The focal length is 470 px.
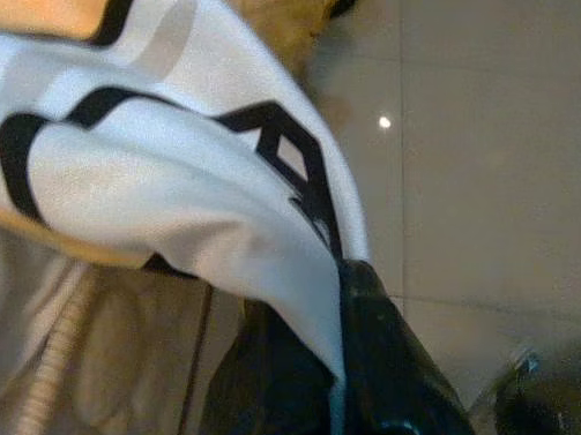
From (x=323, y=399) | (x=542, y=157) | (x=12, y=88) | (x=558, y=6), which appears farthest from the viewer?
(x=558, y=6)

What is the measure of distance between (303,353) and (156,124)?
0.05 metres

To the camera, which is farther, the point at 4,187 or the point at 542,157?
the point at 542,157

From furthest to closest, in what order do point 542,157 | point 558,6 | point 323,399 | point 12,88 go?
point 558,6 → point 542,157 → point 12,88 → point 323,399

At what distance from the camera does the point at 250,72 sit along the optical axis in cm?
9.9

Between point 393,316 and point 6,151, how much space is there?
0.214 feet

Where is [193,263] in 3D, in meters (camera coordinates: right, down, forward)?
(-0.015, 0.007, 0.072)

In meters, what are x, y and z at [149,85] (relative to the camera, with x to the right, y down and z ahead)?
(-0.029, -0.027, 0.097)

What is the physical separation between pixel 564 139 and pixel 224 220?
0.95 meters

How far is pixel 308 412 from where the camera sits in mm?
58

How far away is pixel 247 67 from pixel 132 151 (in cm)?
3.7

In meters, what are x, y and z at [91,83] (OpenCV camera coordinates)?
(-0.038, -0.025, 0.089)

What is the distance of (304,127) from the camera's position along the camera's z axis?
9.7cm

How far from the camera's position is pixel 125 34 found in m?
0.10

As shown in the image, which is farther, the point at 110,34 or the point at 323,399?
the point at 110,34

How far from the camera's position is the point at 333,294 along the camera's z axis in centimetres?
7.0

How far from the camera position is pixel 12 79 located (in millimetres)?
88

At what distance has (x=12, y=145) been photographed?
0.239ft

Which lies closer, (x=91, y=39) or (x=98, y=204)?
(x=98, y=204)

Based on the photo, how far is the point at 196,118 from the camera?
3.46 inches

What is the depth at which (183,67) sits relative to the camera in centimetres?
10.0

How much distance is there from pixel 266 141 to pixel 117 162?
33 millimetres
